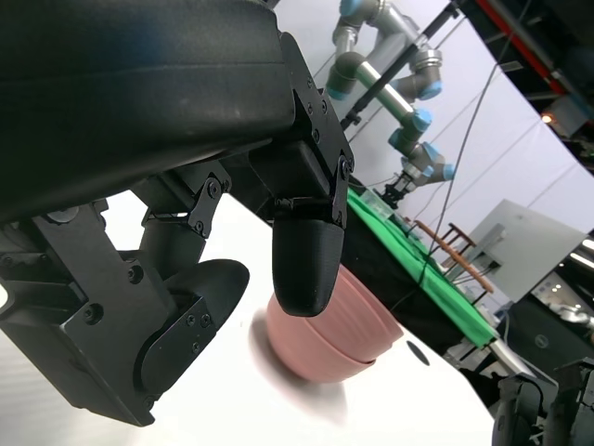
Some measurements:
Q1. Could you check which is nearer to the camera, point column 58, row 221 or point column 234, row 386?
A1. Point column 58, row 221

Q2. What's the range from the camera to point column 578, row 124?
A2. 304.5 centimetres

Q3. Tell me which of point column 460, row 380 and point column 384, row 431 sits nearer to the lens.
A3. Point column 384, row 431

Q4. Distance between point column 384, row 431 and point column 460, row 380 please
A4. 51.4 centimetres

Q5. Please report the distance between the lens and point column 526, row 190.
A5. 211.3 centimetres

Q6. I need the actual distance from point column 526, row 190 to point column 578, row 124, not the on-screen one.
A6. 151.5 centimetres

